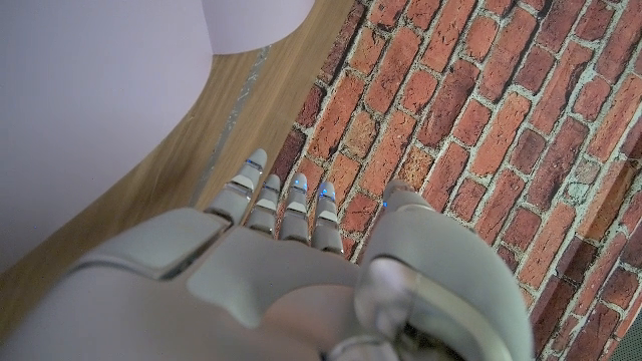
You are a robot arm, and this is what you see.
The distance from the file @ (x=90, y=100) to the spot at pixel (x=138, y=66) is 2.6 cm.
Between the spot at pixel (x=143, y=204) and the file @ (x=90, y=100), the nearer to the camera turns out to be the file @ (x=90, y=100).
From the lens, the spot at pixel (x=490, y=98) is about 48.1 cm away.
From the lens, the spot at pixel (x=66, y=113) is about 9.5 cm away.
